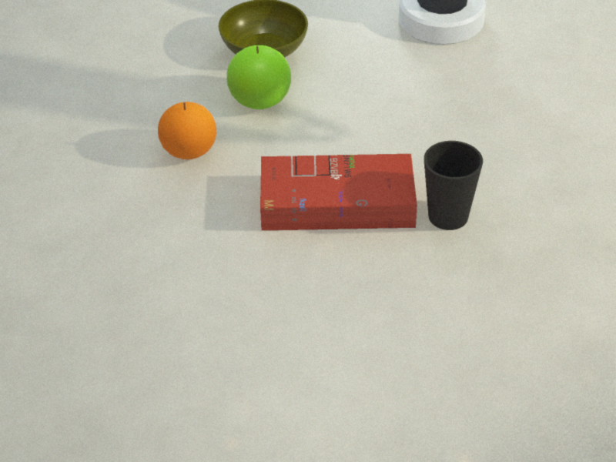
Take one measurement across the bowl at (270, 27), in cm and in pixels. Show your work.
Actual span: about 11.9 cm
Edges: (218, 24), (306, 30)
Apparent span = sqrt((306 - 218)^2 + (30 - 24)^2) = 88 px
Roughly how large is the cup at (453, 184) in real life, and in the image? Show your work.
Actual span: about 10.2 cm
Edges: (453, 141), (453, 229)
Apparent span = 229 - 141 = 88 px
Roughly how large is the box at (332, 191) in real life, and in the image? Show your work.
Actual span: about 17.8 cm
Edges: (260, 193), (415, 190)
Apparent span = sqrt((415 - 260)^2 + (193 - 190)^2) = 155 px
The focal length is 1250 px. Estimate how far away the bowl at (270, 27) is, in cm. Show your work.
Depth = focal length * actual span / apparent span = 1250 * 11.9 / 88 = 169.0 cm
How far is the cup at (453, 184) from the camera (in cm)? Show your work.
Depth = focal length * actual span / apparent span = 1250 * 10.2 / 88 = 144.9 cm
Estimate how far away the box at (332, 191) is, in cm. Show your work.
Depth = focal length * actual span / apparent span = 1250 * 17.8 / 155 = 143.5 cm
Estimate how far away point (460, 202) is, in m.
1.40
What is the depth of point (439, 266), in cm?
139.8
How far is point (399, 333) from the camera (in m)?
1.33
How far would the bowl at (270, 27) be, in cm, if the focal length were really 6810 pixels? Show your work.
Depth = focal length * actual span / apparent span = 6810 * 11.9 / 88 = 920.9 cm
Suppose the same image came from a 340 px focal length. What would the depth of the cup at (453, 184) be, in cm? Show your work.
Depth = focal length * actual span / apparent span = 340 * 10.2 / 88 = 39.4 cm
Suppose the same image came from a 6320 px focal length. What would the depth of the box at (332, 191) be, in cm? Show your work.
Depth = focal length * actual span / apparent span = 6320 * 17.8 / 155 = 725.8 cm
